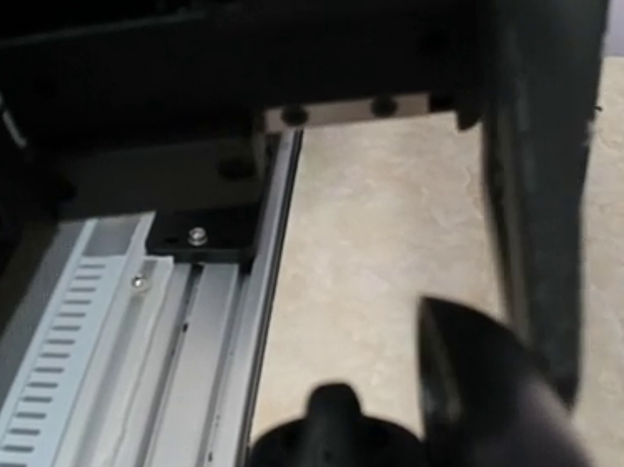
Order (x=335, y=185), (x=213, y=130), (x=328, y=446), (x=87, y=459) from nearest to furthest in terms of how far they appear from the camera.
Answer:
(x=328, y=446) < (x=213, y=130) < (x=87, y=459) < (x=335, y=185)

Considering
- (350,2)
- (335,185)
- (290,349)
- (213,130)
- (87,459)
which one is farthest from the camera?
(335,185)

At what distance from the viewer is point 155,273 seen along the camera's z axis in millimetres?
509

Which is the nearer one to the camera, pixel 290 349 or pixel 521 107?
pixel 521 107

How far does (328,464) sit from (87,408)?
358mm

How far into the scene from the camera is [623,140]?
0.593 m

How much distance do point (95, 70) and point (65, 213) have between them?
0.125ft

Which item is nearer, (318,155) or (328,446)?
(328,446)

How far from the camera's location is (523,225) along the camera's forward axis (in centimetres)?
11.3

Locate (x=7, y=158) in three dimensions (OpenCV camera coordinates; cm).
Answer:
(-6.3, -1.5, 17.0)

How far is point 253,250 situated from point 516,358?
417 mm

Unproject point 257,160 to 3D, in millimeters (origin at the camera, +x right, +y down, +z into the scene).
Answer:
(-12, -15, 178)

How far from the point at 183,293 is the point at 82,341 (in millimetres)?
66

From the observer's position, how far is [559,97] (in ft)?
0.383

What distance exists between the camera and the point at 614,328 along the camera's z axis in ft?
1.469

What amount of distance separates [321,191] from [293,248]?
62mm

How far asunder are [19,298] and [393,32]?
9.1 cm

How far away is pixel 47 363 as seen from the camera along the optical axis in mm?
456

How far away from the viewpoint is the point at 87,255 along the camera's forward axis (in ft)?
1.736

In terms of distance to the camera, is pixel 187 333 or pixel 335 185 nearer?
pixel 187 333

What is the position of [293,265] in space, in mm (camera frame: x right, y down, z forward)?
(-11, 19, 512)

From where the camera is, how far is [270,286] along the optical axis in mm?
499

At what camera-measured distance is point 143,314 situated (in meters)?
0.482
